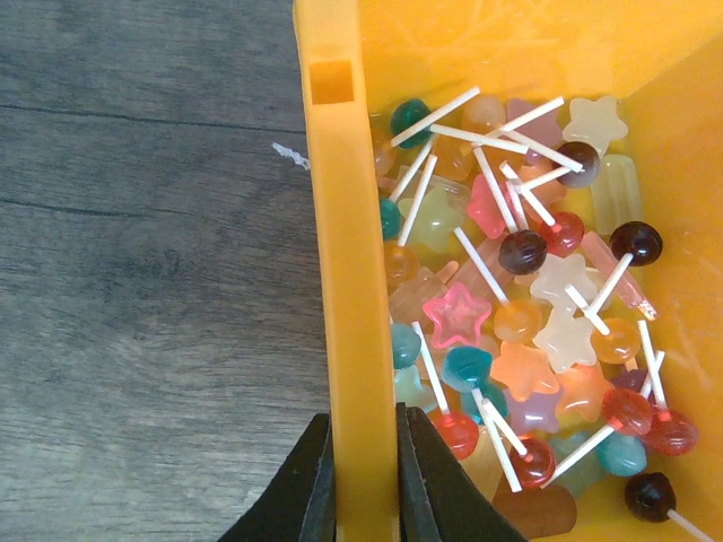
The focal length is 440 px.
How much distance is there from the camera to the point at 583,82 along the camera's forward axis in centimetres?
14.1

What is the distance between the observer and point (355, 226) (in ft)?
0.218

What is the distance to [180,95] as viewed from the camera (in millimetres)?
147

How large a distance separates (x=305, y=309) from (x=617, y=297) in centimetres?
10.3

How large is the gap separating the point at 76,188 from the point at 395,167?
0.105 metres

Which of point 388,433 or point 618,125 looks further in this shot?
point 618,125

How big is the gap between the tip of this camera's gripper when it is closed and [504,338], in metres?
0.062

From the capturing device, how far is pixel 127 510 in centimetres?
14.0

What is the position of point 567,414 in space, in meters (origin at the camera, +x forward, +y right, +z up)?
(0.141, 0.065, -0.045)

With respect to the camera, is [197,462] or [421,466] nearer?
[421,466]

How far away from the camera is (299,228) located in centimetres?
14.8

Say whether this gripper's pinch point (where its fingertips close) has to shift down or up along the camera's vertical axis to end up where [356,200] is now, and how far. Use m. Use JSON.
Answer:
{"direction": "up", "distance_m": 0.046}

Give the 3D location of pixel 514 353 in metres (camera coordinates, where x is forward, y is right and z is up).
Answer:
(0.139, 0.047, -0.025)

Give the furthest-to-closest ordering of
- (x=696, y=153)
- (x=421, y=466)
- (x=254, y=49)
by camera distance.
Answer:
(x=254, y=49), (x=696, y=153), (x=421, y=466)

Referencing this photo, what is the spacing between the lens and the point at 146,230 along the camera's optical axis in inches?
5.68

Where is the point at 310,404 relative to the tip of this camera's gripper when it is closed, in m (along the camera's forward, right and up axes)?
(0.051, -0.019, -0.008)

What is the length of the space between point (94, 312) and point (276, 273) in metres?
0.060

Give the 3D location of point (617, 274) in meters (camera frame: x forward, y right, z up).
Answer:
(0.138, 0.079, 0.000)

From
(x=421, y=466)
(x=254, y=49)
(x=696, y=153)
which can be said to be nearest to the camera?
(x=421, y=466)

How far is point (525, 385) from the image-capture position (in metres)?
0.139

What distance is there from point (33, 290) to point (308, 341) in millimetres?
90

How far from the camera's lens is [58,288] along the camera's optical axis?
14.2 cm

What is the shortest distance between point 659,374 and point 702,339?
1.9 centimetres

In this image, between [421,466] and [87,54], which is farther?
[87,54]

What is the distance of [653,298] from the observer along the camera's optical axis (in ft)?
0.477

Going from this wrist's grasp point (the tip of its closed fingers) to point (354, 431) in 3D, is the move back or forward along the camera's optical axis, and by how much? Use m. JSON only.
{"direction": "back", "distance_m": 0.026}

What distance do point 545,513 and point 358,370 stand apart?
0.112m
